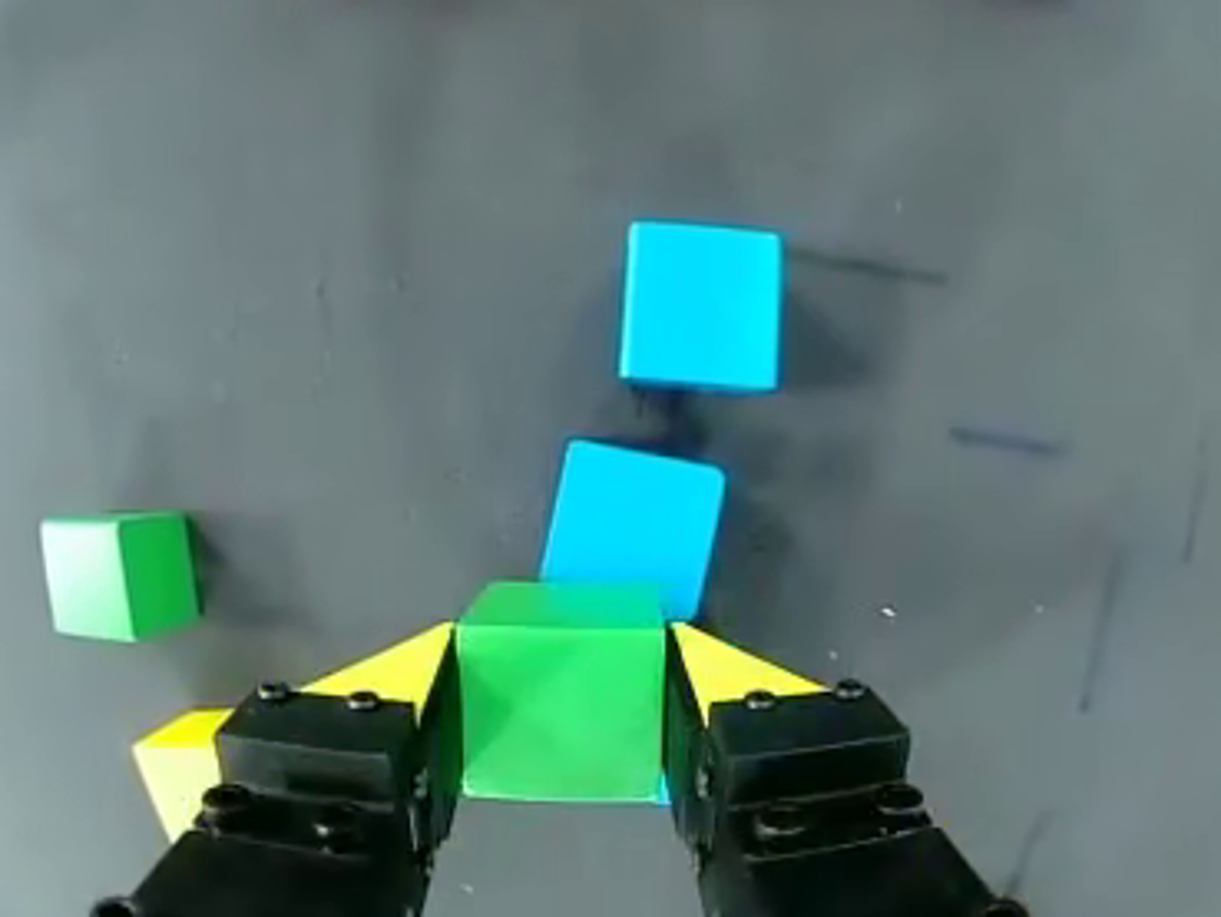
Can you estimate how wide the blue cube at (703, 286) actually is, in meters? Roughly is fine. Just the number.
0.03
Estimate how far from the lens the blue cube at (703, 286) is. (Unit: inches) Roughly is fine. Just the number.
5
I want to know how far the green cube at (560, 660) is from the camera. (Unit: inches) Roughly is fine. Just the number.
4
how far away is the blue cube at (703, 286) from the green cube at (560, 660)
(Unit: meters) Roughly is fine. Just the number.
0.07
